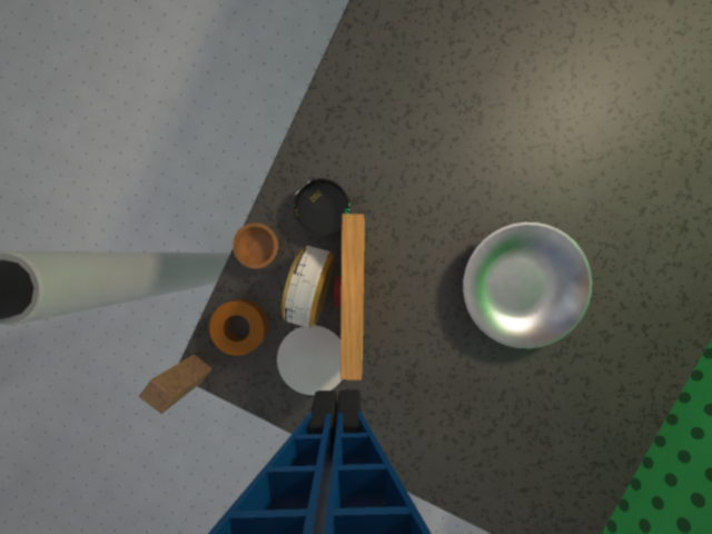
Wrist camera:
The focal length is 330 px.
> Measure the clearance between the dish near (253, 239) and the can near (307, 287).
~1.3 in
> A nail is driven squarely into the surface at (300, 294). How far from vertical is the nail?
~4°
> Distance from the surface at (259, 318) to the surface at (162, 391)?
~4.6 in
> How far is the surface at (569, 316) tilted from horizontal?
~49°
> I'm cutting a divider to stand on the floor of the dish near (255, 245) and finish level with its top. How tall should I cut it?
~0.5 in
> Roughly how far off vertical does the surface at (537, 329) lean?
~50°
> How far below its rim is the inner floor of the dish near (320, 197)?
~0.6 in
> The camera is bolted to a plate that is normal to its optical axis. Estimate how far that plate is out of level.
~3°
